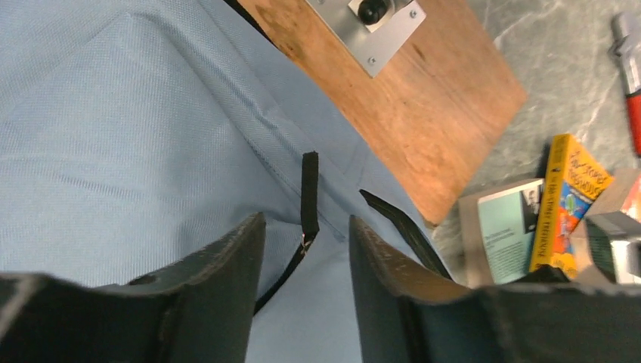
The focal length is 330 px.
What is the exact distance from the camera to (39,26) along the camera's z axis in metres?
0.163

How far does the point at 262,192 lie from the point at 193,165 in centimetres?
4.3

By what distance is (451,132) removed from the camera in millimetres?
369

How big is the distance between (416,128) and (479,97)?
0.101 m

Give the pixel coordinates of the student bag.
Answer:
[137, 136]

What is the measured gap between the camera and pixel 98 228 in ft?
0.509

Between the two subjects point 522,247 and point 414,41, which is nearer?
point 414,41

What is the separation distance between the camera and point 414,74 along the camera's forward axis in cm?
34.7

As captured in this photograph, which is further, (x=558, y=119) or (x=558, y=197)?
(x=558, y=119)

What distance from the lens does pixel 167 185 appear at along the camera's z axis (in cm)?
16.0

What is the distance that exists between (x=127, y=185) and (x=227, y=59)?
0.089 m

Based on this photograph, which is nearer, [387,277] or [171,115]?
[387,277]

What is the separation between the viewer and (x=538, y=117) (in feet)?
1.454

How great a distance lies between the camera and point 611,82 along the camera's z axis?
50.7 centimetres

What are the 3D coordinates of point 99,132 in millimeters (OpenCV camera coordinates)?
(-105, -24, 154)

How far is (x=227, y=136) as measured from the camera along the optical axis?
0.180 metres

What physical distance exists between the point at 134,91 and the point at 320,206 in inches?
4.96

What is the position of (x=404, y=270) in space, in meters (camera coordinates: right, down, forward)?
(0.022, 0.023, 0.085)
